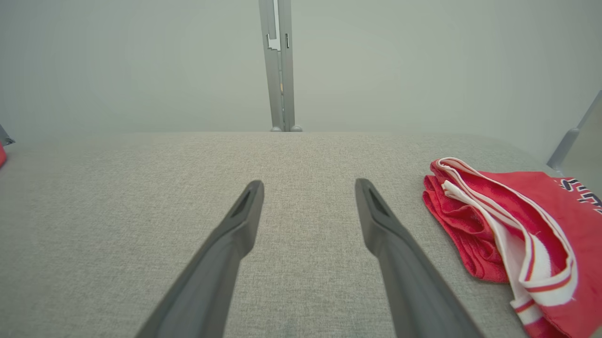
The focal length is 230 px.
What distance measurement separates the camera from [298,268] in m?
0.196

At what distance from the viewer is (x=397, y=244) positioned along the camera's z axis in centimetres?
7.3

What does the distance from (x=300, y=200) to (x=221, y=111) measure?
56.6 cm

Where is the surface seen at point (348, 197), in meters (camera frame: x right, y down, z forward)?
(0.054, 0.034, 0.265)

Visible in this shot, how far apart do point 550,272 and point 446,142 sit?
27.1 cm

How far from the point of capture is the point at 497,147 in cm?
38.8

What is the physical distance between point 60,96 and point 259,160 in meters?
0.814

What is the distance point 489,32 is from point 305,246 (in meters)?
0.757

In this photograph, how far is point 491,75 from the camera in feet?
2.127

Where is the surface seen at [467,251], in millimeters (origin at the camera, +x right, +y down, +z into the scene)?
(145, 73, 198)

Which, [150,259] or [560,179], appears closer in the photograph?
[150,259]

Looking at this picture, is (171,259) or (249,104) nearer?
(171,259)

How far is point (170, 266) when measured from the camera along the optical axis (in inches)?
7.80

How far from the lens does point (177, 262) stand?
7.91 inches

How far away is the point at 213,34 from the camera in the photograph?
23.78 inches

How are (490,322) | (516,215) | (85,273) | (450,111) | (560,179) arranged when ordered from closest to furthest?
(490,322)
(85,273)
(516,215)
(560,179)
(450,111)

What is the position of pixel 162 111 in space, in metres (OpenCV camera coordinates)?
(-0.437, -0.180, 0.724)

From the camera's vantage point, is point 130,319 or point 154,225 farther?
point 154,225

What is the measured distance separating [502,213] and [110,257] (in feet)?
1.160

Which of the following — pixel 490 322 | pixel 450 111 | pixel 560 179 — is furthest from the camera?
pixel 450 111

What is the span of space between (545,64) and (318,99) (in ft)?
2.161

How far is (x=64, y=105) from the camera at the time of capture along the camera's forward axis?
710 mm

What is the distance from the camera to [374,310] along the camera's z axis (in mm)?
171
